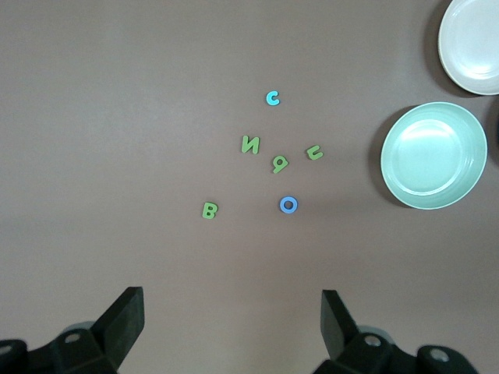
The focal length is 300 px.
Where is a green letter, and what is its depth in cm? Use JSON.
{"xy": [253, 143], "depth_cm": 56.6}
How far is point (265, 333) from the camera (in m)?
0.64
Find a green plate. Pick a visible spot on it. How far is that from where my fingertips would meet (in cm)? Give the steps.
Where the fingertips would meet: at (233, 304), depth: about 16.4 cm
Green plate: at (433, 152), depth: about 57.2 cm
Forward = object depth - fingertip depth = 57.2 - 16.4 = 40.8 cm
Right of the fingertips: about 35.7 cm
Down from the fingertips: about -13.5 cm
Distance = sqrt(forward^2 + right^2 + down^2) = sqrt(40.8^2 + 35.7^2 + (-13.5)^2) = 55.9 cm
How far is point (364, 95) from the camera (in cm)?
55.8
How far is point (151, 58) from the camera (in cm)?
54.0
